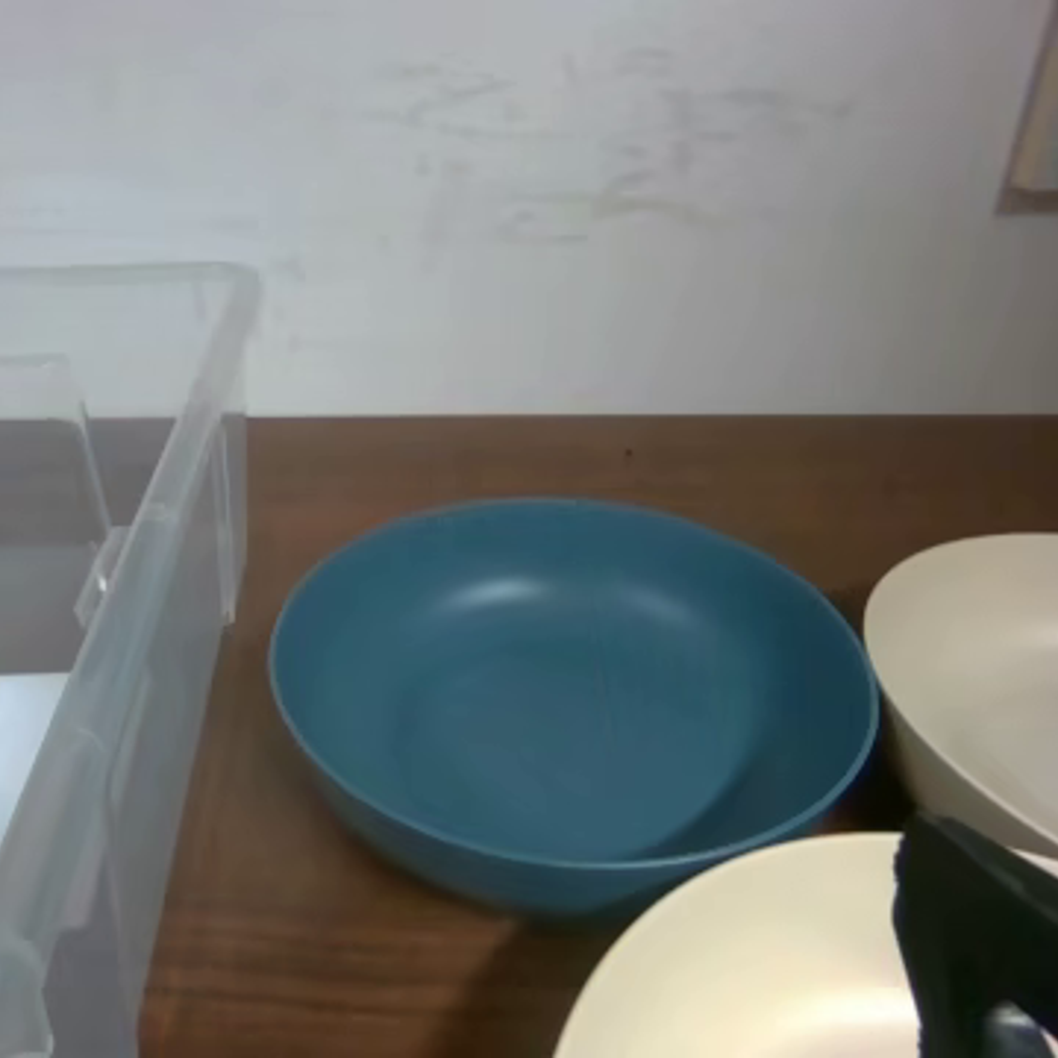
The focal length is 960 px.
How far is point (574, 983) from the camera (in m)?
0.271
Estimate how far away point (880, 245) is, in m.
0.551
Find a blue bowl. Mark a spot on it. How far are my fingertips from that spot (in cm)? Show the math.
Where the fingertips would meet: at (389, 875), depth ≈ 9.5 cm
Blue bowl: at (580, 689), depth ≈ 37.5 cm
Ahead = object depth - fingertip depth = 37.5 - 9.5 = 28.0 cm
Right of the fingertips ≈ 7.5 cm
Down from the fingertips ≈ 3.0 cm
Distance = √(ahead² + right² + down²) = √(28.0² + 7.5² + 3.0²) = 29.1 cm
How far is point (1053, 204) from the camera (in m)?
0.533
